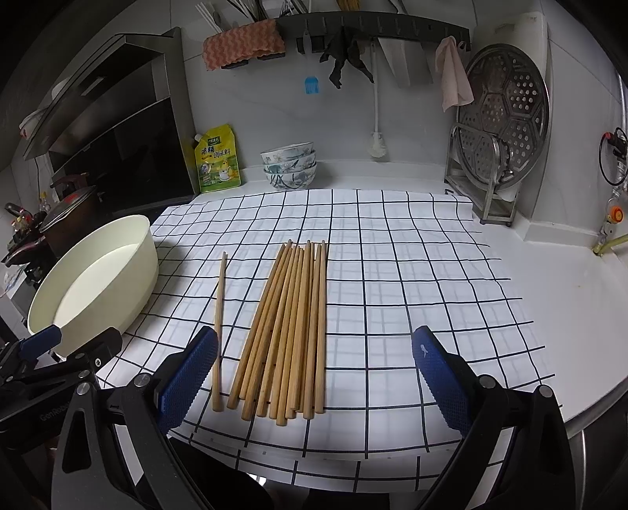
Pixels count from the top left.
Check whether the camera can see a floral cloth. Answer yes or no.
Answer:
No.
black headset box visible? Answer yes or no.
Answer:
No.
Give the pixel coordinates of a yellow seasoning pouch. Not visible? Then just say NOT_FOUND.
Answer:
218,161
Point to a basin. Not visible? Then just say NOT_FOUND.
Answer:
145,258
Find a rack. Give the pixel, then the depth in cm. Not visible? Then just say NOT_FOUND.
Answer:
495,171, 30.6cm
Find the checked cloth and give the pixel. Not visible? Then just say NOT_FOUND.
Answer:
412,274
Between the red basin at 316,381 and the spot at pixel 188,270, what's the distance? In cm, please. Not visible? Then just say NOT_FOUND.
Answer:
NOT_FOUND
